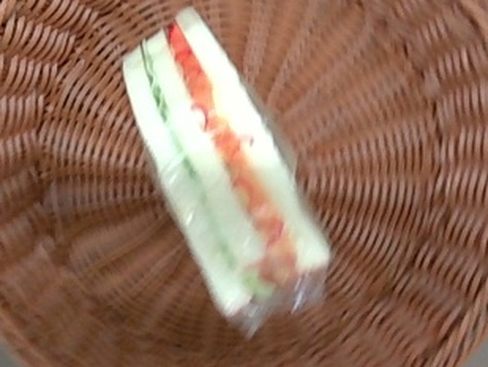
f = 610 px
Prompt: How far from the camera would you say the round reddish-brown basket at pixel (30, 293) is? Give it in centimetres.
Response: The estimated depth of the round reddish-brown basket at pixel (30, 293) from the camera is 32.8 centimetres.

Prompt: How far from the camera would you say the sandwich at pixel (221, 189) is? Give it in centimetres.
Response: The estimated depth of the sandwich at pixel (221, 189) from the camera is 24.4 centimetres.

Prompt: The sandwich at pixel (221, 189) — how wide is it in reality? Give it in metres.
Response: A gripper closing on the sandwich at pixel (221, 189) needs an opening of about 0.052 metres.

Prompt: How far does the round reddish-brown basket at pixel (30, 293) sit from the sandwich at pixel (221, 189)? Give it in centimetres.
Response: Straight-line distance, the sandwich at pixel (221, 189) to the round reddish-brown basket at pixel (30, 293): 14.3 centimetres.

